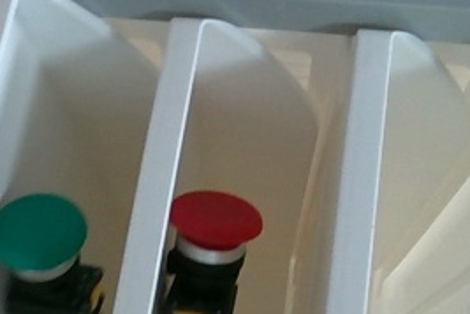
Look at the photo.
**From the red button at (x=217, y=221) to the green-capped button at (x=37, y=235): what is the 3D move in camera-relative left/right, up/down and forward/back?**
7 centimeters to the left, then 1 centimeter down, then 0 centimeters back

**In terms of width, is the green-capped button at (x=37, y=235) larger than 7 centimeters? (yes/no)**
No

